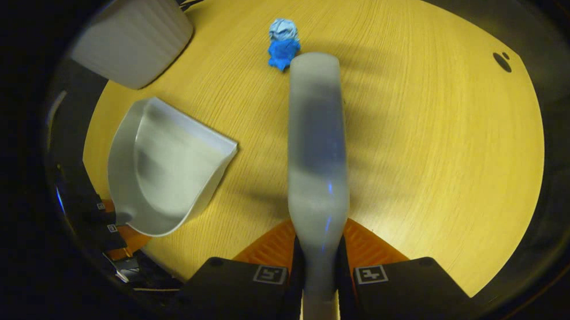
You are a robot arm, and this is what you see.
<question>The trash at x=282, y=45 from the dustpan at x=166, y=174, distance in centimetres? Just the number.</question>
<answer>23</answer>
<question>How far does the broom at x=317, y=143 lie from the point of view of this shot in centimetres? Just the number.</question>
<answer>10</answer>
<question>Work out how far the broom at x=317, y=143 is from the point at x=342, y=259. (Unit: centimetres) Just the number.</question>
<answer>8</answer>
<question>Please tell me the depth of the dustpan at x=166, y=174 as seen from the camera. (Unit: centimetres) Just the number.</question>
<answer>21</answer>
